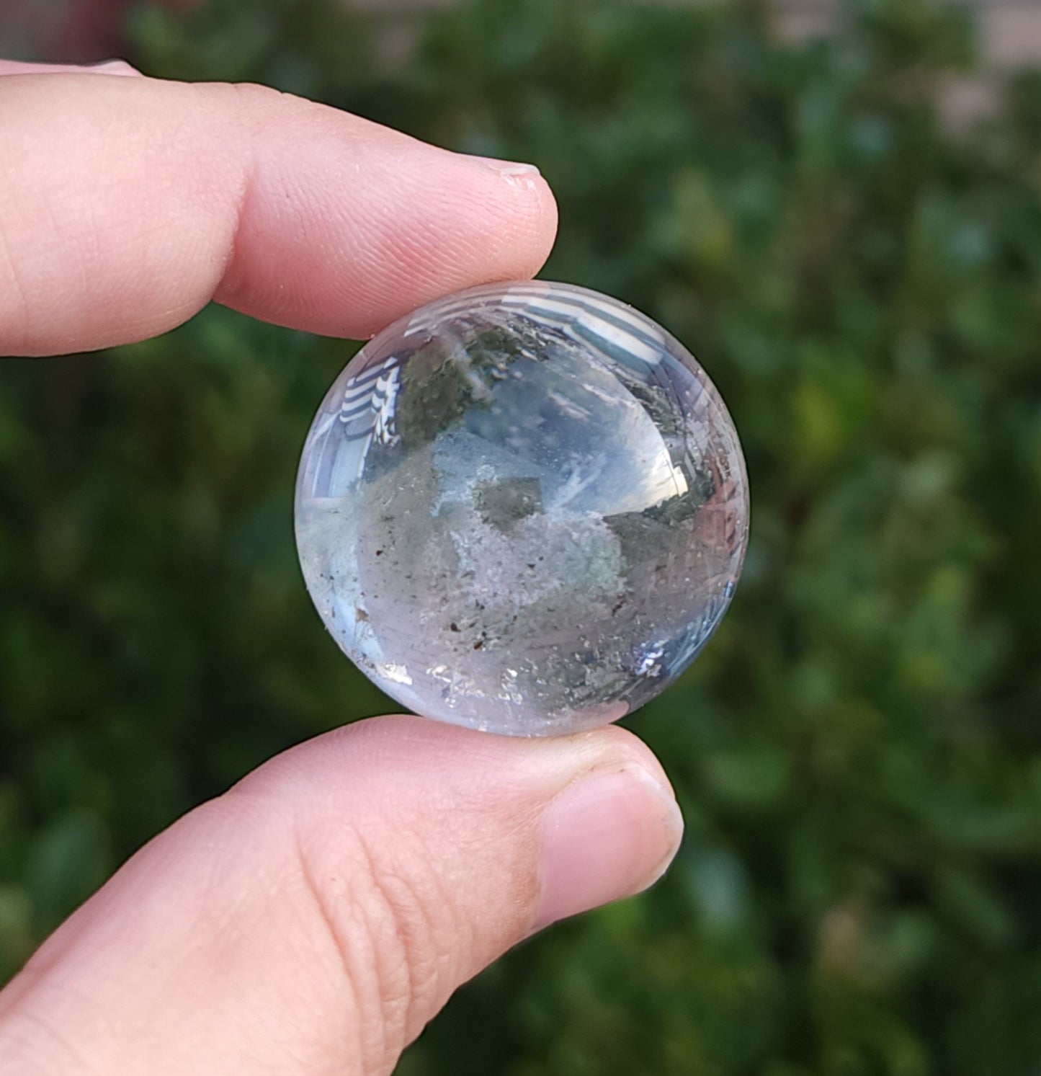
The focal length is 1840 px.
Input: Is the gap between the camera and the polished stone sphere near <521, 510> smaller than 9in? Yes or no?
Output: Yes.
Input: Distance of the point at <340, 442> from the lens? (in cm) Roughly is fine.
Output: Around 13cm.
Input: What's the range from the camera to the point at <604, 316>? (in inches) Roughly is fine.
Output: Around 5in.
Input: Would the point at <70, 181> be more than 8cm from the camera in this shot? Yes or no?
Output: Yes.
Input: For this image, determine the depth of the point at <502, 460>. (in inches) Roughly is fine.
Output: Around 5in.
